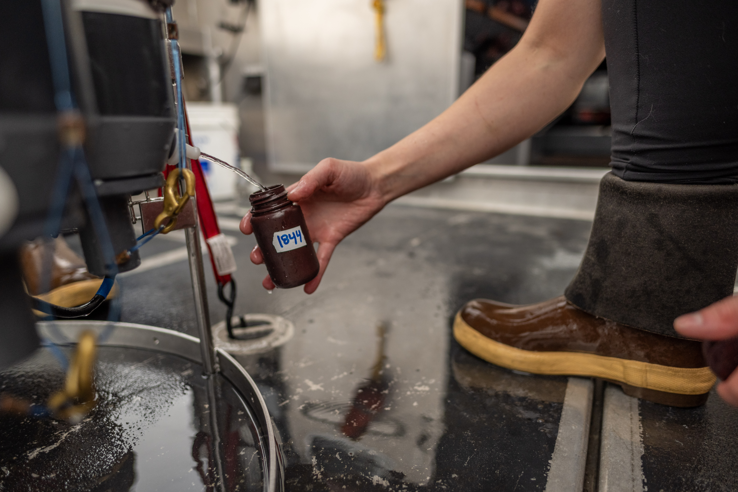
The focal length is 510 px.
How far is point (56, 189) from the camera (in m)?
0.312
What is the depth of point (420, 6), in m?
1.761
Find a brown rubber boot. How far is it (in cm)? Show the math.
Location: (584, 349)
Edge pixels: (456, 318), (713, 380)
Span in pixels = √((713 - 456)² + (380 - 318)²) = 264 px
Actual span ≈ 30.5 cm
Depth = focal length · actual span / span in pixels = 510 · 30.5 / 264 = 58.9 cm
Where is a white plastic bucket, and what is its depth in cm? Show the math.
Location: (216, 144)
Edge pixels: (209, 102), (226, 199)
Span in pixels = √((226 - 209)² + (199 - 102)²) = 98 px
Actual span ≈ 37.6 cm
Depth = focal length · actual span / span in pixels = 510 · 37.6 / 98 = 195.7 cm
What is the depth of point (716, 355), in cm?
33.8
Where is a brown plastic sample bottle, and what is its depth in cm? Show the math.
Location: (282, 237)
Edge pixels: (265, 190), (300, 285)
Span in pixels = √((300 - 265)² + (285 - 190)²) = 101 px
Actual span ≈ 9.7 cm
Depth = focal length · actual span / span in pixels = 510 · 9.7 / 101 = 49.0 cm
